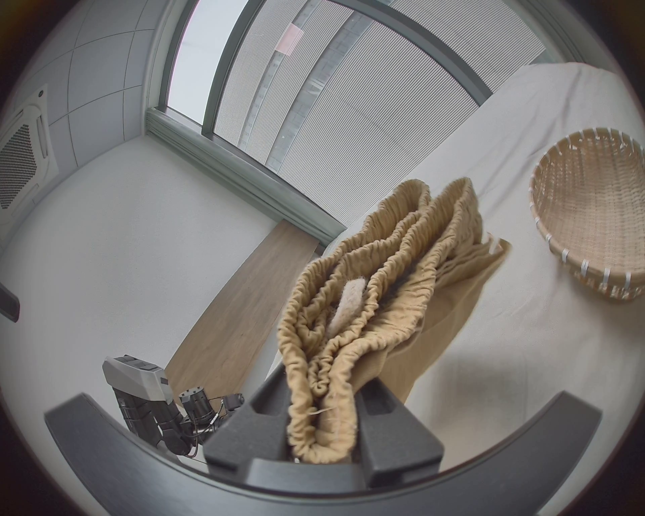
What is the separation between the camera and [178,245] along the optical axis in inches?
39.23

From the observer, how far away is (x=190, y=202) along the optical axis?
1.184m

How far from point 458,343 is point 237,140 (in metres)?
1.845

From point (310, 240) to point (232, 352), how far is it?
1.049 metres

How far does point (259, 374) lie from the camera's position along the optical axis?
2.669ft

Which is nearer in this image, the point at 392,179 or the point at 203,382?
the point at 203,382

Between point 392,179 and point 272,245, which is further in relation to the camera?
point 272,245

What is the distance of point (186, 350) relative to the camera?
0.701 m

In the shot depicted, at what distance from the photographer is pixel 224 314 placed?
2.962ft

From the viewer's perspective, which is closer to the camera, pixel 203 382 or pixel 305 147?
pixel 203 382

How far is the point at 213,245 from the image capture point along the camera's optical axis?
3.729 ft

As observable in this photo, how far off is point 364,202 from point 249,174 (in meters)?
0.942

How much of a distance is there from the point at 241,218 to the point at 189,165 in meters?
0.852

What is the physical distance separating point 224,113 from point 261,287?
4.923ft

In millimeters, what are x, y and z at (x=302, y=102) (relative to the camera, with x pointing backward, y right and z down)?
(-934, -132, -1062)

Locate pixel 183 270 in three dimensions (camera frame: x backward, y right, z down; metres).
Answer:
(-0.941, -0.898, 0.078)

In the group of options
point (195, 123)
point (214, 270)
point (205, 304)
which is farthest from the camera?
point (195, 123)

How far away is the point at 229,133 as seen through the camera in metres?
1.228

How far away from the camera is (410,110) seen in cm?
77.4

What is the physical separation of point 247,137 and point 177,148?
764 millimetres

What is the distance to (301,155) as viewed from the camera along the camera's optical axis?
121.5 cm

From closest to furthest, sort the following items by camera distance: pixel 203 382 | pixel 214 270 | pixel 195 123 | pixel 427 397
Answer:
pixel 427 397 → pixel 203 382 → pixel 214 270 → pixel 195 123

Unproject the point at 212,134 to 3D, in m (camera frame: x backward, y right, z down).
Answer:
(-1.253, -1.027, -1.163)
